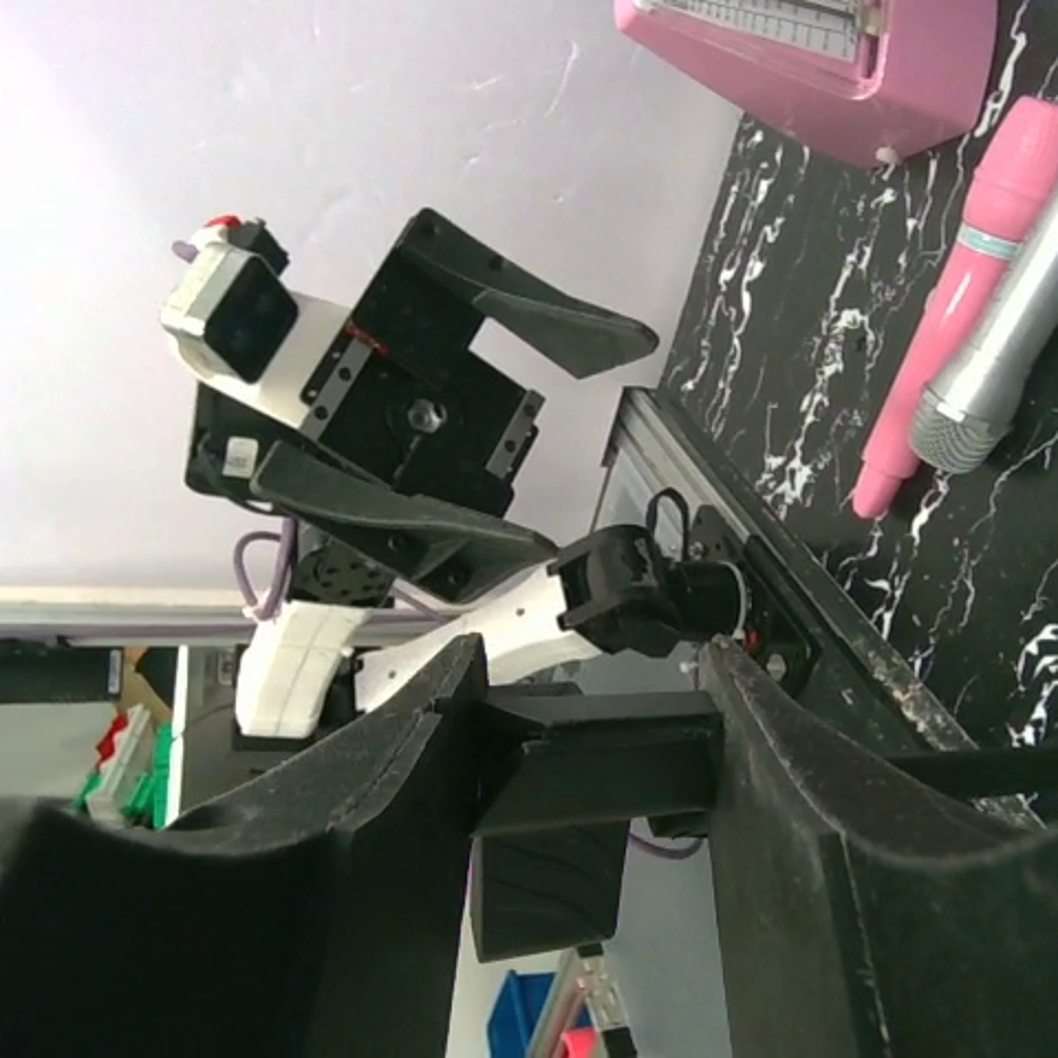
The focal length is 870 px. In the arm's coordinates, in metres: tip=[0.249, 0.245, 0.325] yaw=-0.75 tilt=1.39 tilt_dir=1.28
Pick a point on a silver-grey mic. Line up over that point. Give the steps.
Silver-grey mic: at (966, 408)
Spot straight below the gripper: right of the picture
Offset right in the picture ≈ -0.164 m
Offset up in the picture ≈ 0.142 m
Picture right, in the arm's axes = (cos(yaw), sin(yaw)) = (cos(-0.75), sin(-0.75)) = (0.732, -0.682)
Picture up, in the arm's axes = (-sin(yaw), cos(yaw)) = (0.682, 0.732)
Move = offset right · picture right + offset up · picture up = -0.164 · (0.732, -0.682) + 0.142 · (0.682, 0.732) = (-0.023, 0.216) m
Target = tip + move = (0.249, 0.245) + (-0.023, 0.216) = (0.226, 0.461) m
Length of the move = √((-0.023)² + 0.216²) = 0.217 m
Lined up before moving (within 0.02 m)? 0.217 ≥ 0.02, so no
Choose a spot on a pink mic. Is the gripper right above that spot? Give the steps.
Pink mic: at (1034, 142)
Spot straight below the gripper: right of the picture
Offset right in the picture ≈ -0.108 m
Offset up in the picture ≈ 0.255 m
Picture right, in the arm's axes = (cos(yaw), sin(yaw)) = (cos(-0.75), sin(-0.75)) = (0.732, -0.682)
Picture up, in the arm's axes = (-sin(yaw), cos(yaw)) = (0.682, 0.732)
Move = offset right · picture right + offset up · picture up = -0.108 · (0.732, -0.682) + 0.255 · (0.682, 0.732) = (0.095, 0.260) m
Target = tip + move = (0.249, 0.245) + (0.095, 0.260) = (0.344, 0.505) m
Length of the move = √(0.095² + 0.260²) = 0.277 m
Lined up (within 0.02 m)? 0.277 ≥ 0.02, so no
